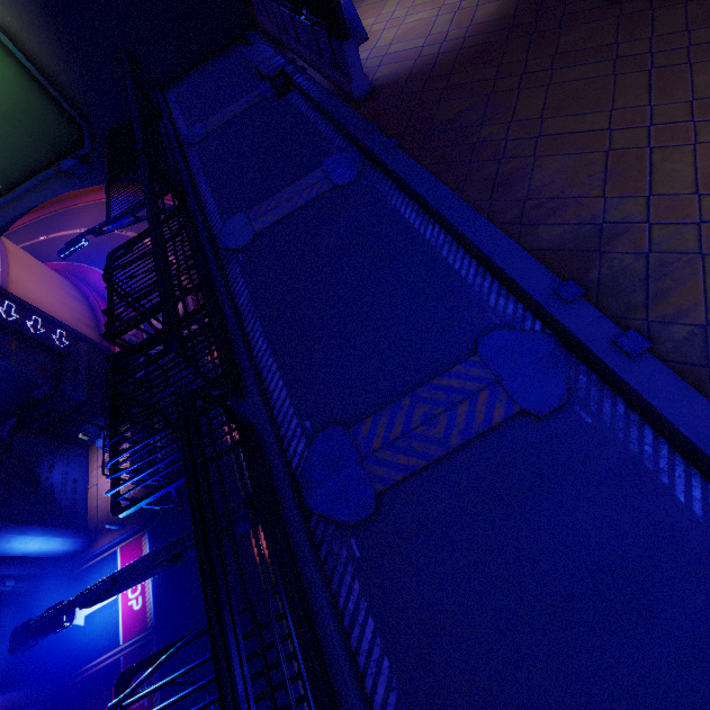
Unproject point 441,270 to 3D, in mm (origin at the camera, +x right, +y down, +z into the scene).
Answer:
(1154, -1124, 4780)

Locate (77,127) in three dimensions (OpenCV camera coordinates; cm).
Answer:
(-908, -744, 1178)

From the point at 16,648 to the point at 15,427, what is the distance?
70.3ft

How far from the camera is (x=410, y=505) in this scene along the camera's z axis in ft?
11.5

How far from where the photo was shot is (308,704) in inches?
102

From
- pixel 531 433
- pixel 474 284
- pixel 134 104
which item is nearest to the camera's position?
pixel 531 433

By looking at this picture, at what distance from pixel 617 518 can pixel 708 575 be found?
61 cm

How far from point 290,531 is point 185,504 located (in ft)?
61.5

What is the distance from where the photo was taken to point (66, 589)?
747 inches

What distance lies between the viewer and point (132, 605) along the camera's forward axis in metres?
17.4

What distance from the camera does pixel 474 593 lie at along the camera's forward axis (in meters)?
3.02

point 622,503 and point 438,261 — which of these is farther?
point 438,261

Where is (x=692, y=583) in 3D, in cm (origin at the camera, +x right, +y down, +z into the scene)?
(248, 168, 264)

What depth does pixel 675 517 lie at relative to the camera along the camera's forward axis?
112 inches

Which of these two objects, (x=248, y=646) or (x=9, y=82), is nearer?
(x=9, y=82)

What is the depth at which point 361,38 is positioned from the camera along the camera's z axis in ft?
28.7

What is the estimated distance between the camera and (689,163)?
425cm

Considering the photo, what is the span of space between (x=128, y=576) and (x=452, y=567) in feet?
11.4

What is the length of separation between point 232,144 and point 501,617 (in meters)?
10.0

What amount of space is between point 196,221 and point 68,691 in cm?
2249

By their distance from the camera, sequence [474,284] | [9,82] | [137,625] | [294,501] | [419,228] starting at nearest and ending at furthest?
[294,501], [474,284], [419,228], [9,82], [137,625]

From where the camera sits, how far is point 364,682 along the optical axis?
9.73 feet

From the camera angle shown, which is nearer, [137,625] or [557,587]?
[557,587]
